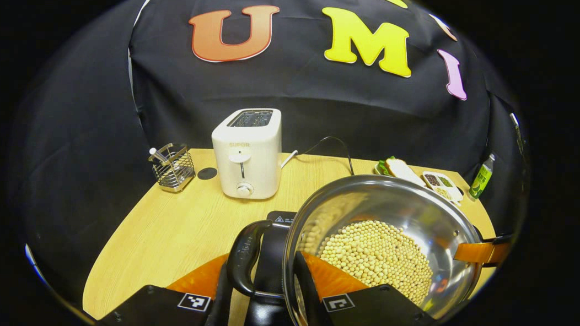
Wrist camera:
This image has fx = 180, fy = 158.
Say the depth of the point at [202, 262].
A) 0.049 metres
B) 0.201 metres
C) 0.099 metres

B

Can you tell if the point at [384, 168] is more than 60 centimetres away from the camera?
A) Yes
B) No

B

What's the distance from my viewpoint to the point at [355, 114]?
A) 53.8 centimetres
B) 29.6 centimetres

A

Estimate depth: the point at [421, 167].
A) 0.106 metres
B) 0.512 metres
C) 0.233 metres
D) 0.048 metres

B

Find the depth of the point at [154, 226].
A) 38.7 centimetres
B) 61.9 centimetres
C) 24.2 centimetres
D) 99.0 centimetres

C

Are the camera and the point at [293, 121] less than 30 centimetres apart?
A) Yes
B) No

B

